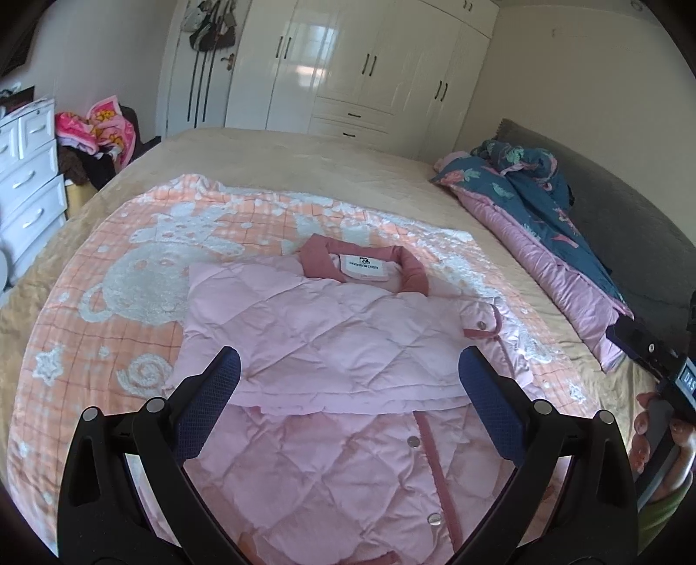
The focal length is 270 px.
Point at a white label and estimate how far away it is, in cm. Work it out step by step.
Position in the image: (359, 267)
Edges: (340, 265), (385, 271)
Size in the image = sqrt((385 - 340)^2 + (271 - 265)^2) = 45 px
Real size: about 8.4 cm
Depth = focal length * real size / size in the image = 270 * 8.4 / 45 = 50.4 cm
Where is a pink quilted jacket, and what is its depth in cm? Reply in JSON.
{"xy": [349, 446], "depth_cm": 23.4}
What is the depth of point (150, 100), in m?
1.812
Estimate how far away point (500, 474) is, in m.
0.220
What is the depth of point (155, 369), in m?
0.249
